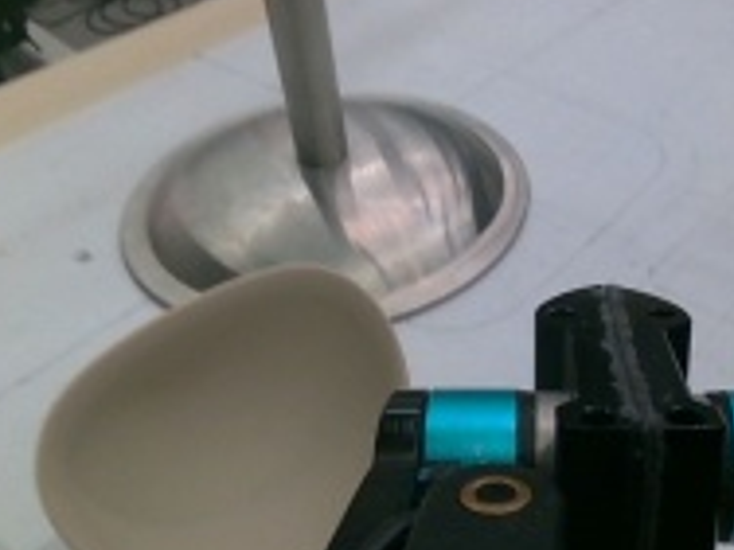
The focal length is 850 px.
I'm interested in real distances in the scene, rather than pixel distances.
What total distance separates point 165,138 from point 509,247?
0.530ft

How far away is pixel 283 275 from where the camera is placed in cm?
20.8

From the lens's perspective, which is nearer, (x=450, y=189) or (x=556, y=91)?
(x=450, y=189)

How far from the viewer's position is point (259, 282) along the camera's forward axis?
0.680 feet

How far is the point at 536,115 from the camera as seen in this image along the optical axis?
1.186ft

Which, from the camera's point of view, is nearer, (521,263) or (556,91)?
(521,263)

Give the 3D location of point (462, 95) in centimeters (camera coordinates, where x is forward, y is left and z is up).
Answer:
(38.0, -4.4, 7.9)

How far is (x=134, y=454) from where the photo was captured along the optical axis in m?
0.202

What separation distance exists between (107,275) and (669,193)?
20.3 centimetres

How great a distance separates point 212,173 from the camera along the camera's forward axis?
13.37 inches

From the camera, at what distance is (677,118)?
347mm

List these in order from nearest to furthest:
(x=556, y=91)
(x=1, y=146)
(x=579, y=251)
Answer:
(x=579, y=251)
(x=556, y=91)
(x=1, y=146)

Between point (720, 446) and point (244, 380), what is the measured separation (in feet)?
0.513

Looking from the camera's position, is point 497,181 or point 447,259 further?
point 497,181

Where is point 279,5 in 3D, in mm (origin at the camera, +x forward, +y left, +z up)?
(276, 25, 83)

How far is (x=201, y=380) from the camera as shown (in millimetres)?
209

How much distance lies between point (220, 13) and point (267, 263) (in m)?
0.223

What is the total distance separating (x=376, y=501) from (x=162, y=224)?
0.855ft

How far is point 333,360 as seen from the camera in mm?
213

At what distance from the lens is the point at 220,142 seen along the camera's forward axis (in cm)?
35.8

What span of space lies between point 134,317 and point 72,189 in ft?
0.288

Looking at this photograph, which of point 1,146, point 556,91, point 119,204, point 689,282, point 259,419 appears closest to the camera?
point 259,419

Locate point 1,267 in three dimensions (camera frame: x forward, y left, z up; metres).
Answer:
(0.320, 0.123, 0.002)
